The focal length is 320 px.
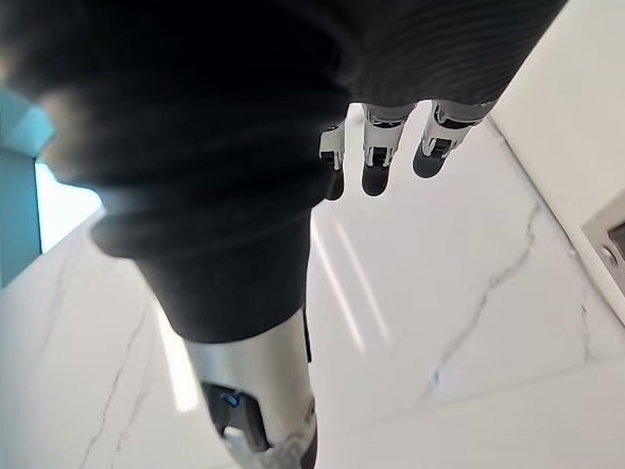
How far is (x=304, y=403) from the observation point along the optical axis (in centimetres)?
6.7

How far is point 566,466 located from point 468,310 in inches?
8.30

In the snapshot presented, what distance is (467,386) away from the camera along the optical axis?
0.451 meters

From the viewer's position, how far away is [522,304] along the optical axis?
17.50 inches

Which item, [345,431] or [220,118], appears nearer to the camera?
[220,118]

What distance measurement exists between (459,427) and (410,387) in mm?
80

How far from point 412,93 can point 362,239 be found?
18.89 inches

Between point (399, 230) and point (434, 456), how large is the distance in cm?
33.9

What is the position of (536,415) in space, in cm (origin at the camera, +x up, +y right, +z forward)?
(-23.5, 29.0, 40.9)

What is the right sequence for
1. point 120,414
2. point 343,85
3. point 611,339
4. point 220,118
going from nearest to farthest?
point 220,118, point 343,85, point 611,339, point 120,414

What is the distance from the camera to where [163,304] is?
6.1cm

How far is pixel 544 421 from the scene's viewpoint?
402 millimetres

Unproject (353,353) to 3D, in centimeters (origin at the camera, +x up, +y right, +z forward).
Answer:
(-20.3, 7.0, 53.4)

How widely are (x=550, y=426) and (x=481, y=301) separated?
6.69 inches

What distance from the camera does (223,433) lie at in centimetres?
6.4

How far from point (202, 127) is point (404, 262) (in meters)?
0.512

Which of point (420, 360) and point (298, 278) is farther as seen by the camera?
point (420, 360)

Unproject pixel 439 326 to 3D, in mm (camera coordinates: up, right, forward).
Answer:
(-140, 193, 484)

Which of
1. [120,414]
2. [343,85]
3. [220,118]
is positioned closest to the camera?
[220,118]

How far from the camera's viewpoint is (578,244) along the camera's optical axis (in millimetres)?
422

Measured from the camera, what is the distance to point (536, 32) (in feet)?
0.224

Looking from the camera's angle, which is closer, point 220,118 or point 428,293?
point 220,118

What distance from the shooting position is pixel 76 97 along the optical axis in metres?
0.046
